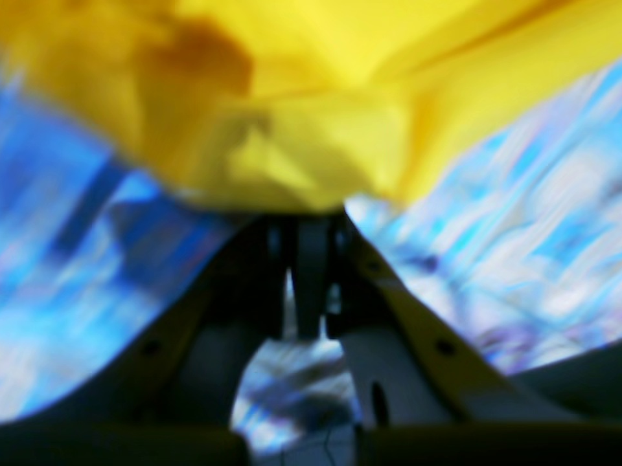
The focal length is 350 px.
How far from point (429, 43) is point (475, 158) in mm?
48

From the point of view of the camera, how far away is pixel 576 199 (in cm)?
14.8

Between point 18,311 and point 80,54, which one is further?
point 18,311

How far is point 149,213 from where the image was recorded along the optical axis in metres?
0.114

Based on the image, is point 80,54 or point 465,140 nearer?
point 80,54

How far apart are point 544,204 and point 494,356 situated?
8.9cm

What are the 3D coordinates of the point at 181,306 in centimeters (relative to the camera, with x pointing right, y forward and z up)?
(-2.8, 7.5, -1.6)

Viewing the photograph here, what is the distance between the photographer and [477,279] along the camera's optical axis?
0.530ft

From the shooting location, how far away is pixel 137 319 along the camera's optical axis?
0.457ft

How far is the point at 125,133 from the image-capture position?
0.096m

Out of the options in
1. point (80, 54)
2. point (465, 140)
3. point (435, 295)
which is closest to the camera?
point (80, 54)

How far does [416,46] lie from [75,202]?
11.4 cm

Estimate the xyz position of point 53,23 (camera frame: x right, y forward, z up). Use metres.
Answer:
(-0.061, 0.082, 0.050)

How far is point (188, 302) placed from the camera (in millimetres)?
76

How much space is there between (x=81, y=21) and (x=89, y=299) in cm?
9.5

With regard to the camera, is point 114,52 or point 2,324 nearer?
point 114,52

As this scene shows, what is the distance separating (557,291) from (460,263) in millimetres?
61

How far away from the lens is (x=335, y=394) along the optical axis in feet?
0.572

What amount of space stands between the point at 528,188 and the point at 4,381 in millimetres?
233

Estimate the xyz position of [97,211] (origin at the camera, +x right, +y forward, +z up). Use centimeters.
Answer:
(-7.0, 11.4, 0.7)

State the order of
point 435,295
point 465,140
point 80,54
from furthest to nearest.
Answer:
point 435,295
point 465,140
point 80,54

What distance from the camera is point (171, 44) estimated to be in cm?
8.7

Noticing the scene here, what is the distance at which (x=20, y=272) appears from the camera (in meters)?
0.122
